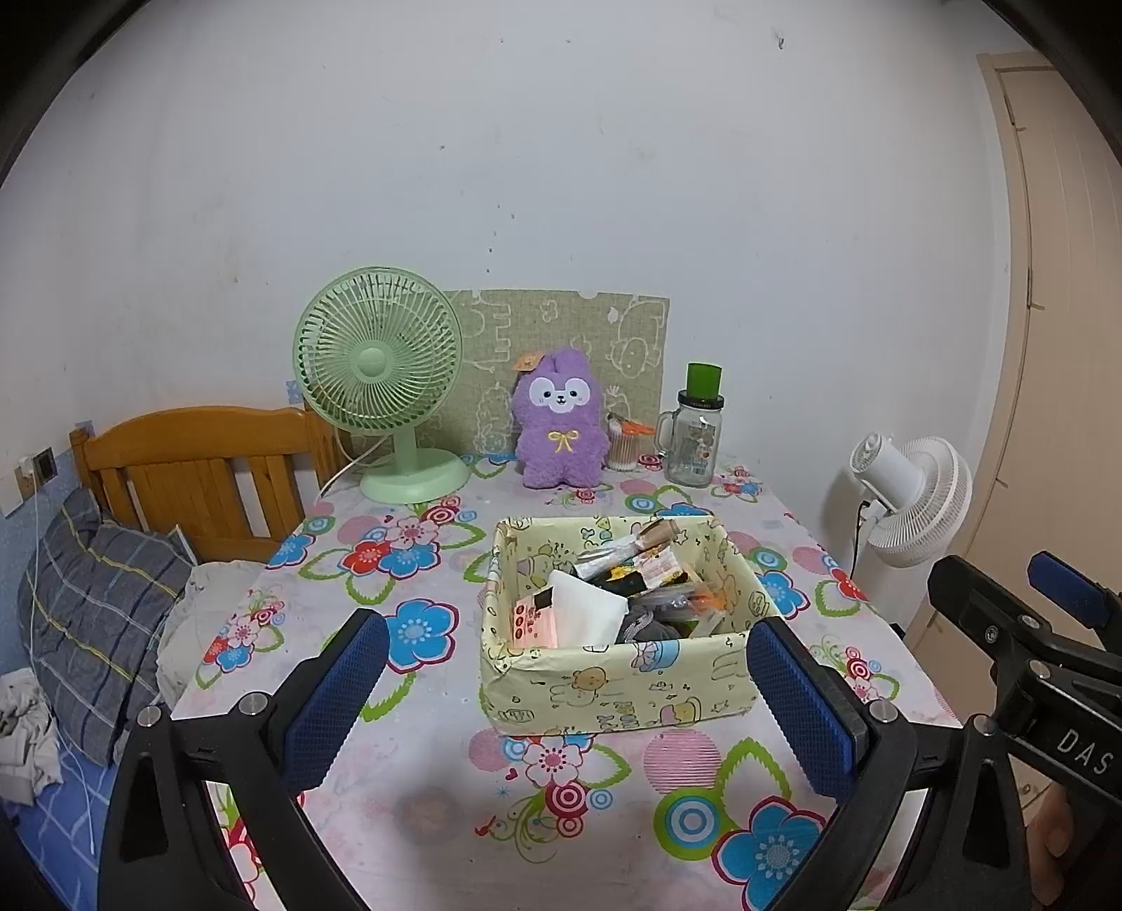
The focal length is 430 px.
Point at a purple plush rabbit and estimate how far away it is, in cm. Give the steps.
Pixel: (559, 428)
Edge pixels: (515, 423), (604, 415)
Apparent size = sqrt((604 - 515)^2 + (423 - 415)^2) = 89 px
Real size: about 13.6 cm
Depth = focal length * real size / apparent size = 430 * 13.6 / 89 = 65.7 cm
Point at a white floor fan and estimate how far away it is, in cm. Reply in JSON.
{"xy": [919, 500], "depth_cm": 63.0}
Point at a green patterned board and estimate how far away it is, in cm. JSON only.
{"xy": [562, 329], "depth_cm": 67.6}
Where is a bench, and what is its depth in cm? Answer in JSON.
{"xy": [217, 467], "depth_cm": 67.6}
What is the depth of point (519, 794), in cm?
23.2
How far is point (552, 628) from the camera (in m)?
0.30
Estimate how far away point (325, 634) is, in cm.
34.7
